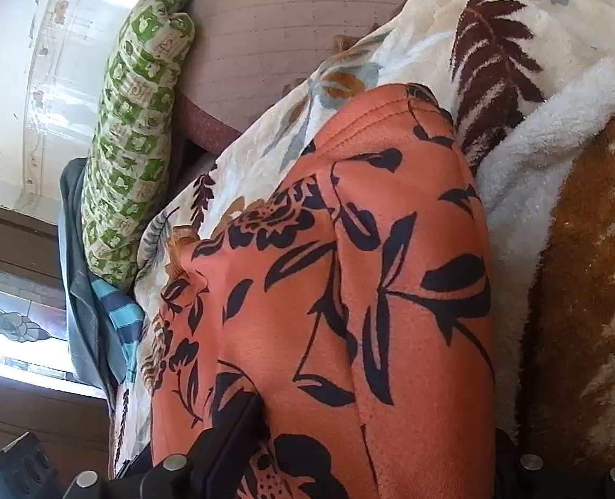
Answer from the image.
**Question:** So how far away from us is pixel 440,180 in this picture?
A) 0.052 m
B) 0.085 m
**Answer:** B) 0.085 m

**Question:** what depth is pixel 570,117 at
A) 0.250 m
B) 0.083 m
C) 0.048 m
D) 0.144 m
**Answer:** B) 0.083 m

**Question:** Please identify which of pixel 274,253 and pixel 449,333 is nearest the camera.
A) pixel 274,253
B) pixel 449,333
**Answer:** B) pixel 449,333

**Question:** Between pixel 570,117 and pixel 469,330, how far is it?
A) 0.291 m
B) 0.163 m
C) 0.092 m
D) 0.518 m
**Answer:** C) 0.092 m

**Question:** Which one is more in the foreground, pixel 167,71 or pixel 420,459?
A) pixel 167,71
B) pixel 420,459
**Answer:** B) pixel 420,459

